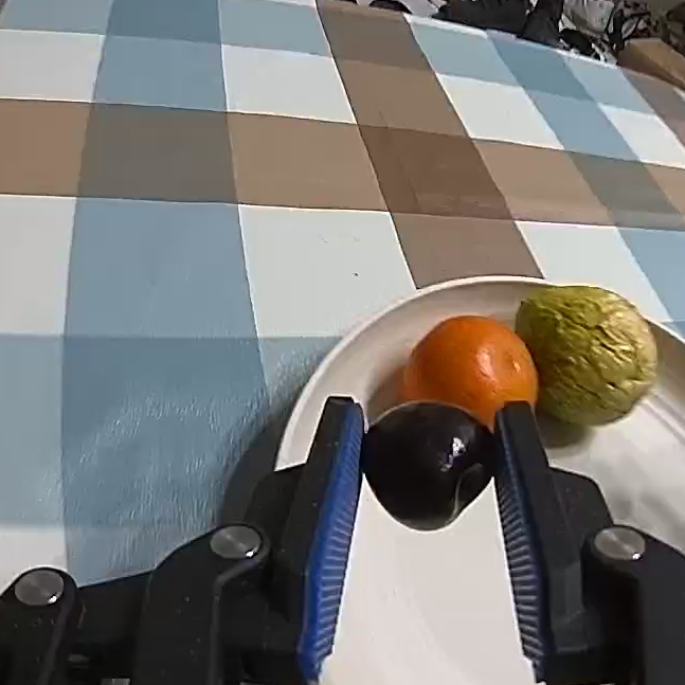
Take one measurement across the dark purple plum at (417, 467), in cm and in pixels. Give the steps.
Actual size ≈ 2.4 cm
Edges: (381, 504), (470, 414)
Size in the image = sqrt((470 - 381)^2 + (504 - 414)^2) = 127 px
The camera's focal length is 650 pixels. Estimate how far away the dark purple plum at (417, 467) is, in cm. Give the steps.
Distance = focal length * actual size / size in the image = 650 * 2.4 / 127 = 12.3 cm
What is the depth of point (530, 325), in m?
0.23
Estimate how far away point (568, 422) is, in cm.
23.5
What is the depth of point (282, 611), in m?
0.07
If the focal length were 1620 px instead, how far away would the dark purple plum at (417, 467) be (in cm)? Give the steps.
Distance = focal length * actual size / size in the image = 1620 * 2.4 / 127 = 30.6 cm
